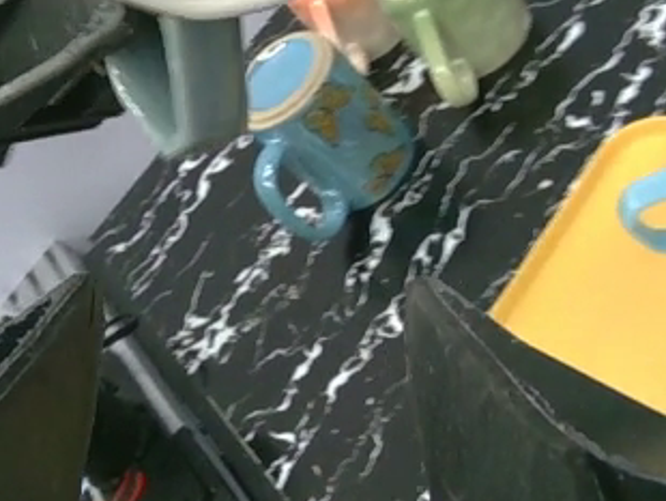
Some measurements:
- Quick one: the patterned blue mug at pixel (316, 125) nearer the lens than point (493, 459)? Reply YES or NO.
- NO.
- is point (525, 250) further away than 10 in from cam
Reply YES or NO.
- YES.
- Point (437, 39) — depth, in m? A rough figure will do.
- 0.57 m.
